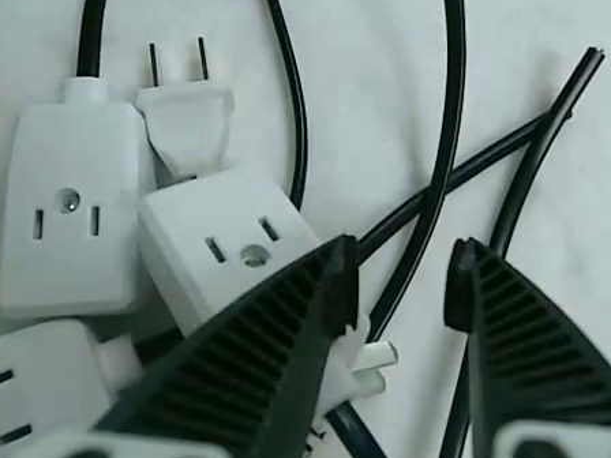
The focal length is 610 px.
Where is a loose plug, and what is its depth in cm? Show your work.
Pixel: (188, 126)
Edge pixels: (146, 122), (230, 90)
Apparent size = √((230 − 146)² + (122 − 90)²) = 90 px
Real size ≈ 2.2 cm
Distance from the camera = focal length × real size / apparent size = 610 × 2.2 / 90 = 14.9 cm
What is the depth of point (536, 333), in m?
0.104
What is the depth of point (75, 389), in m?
0.130
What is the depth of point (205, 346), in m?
0.099
